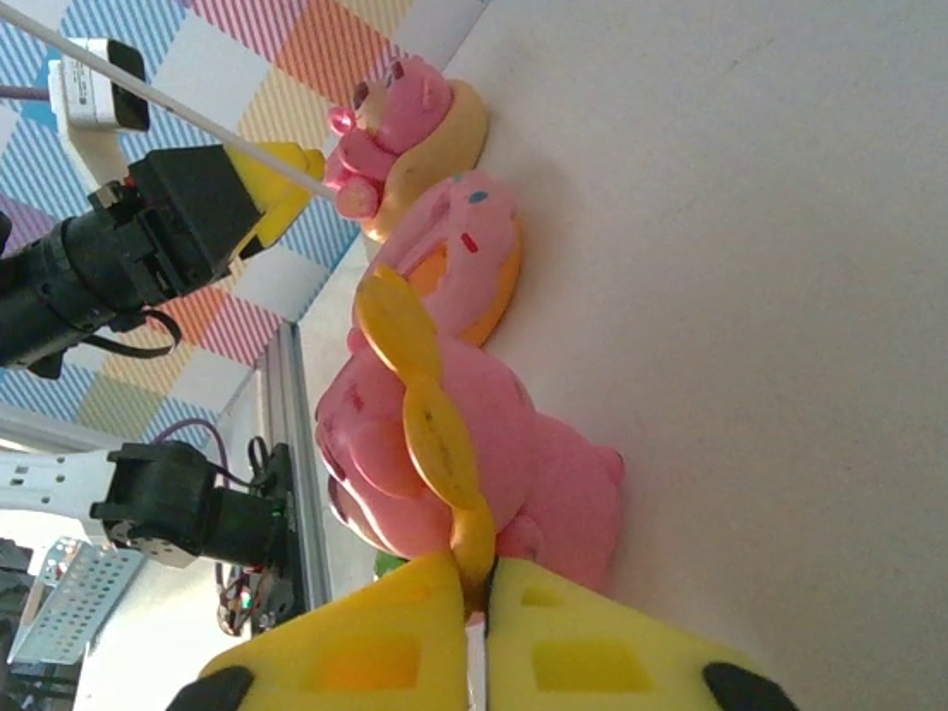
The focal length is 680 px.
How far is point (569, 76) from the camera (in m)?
0.197
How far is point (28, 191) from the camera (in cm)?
68.4
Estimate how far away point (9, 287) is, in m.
0.340
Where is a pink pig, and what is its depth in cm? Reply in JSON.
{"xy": [395, 112], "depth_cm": 21.3}
